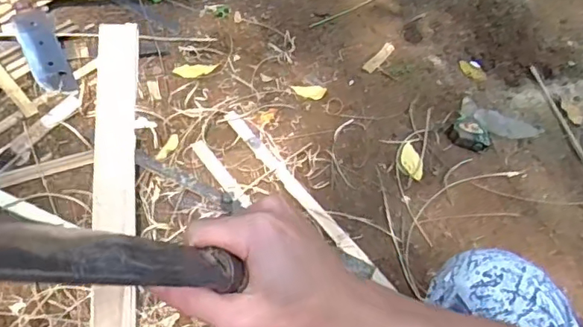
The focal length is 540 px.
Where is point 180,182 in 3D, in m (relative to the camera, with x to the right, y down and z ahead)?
(-0.204, 0.035, 0.980)

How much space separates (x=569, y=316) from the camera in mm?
479

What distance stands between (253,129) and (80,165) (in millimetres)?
354

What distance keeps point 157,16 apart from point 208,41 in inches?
5.75

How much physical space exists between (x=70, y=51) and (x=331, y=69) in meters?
0.592

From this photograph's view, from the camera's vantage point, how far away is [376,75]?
1312 millimetres

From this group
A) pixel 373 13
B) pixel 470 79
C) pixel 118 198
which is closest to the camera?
pixel 118 198

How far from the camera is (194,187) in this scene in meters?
0.976

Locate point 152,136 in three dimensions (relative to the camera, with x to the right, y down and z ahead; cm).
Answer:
(-27.6, -5.4, 106.1)

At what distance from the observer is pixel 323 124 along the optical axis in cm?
117.4

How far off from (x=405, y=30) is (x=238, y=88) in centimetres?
53.4

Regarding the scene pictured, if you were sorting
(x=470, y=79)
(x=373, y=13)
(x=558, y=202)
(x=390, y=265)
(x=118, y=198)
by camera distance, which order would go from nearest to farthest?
1. (x=118, y=198)
2. (x=390, y=265)
3. (x=558, y=202)
4. (x=470, y=79)
5. (x=373, y=13)

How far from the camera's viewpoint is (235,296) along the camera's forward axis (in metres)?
0.307

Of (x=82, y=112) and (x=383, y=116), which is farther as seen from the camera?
(x=383, y=116)

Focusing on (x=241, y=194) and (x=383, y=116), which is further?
(x=383, y=116)

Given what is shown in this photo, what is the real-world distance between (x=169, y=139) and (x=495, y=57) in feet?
2.889

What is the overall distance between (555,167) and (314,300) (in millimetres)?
1024

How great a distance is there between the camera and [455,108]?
1234 mm

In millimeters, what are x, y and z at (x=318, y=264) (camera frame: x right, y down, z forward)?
(16, 61, 328)

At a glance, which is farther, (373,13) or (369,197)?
(373,13)

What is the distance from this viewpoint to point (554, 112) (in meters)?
1.275

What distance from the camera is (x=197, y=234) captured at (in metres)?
0.323

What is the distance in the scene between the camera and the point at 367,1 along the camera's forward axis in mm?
1529
